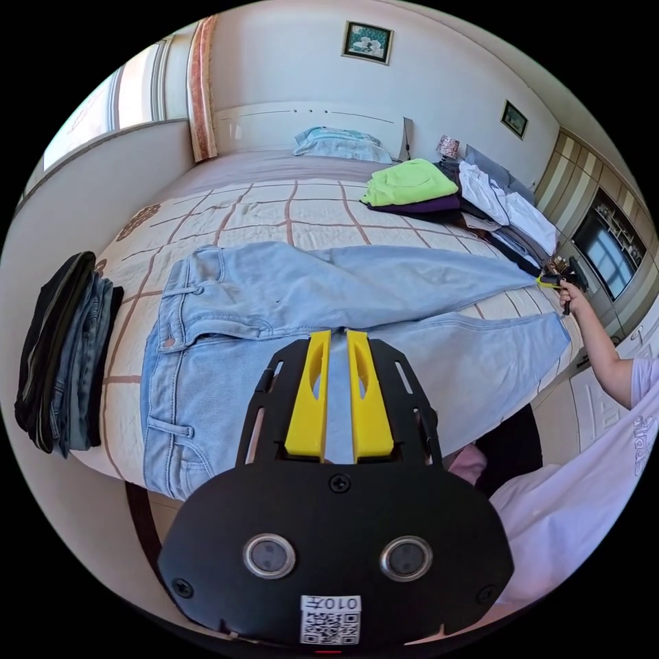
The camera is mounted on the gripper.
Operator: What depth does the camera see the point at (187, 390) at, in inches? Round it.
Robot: Roughly 9 inches.
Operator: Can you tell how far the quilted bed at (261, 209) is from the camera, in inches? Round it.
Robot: Roughly 21 inches.
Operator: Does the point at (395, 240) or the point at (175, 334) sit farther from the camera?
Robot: The point at (395, 240).
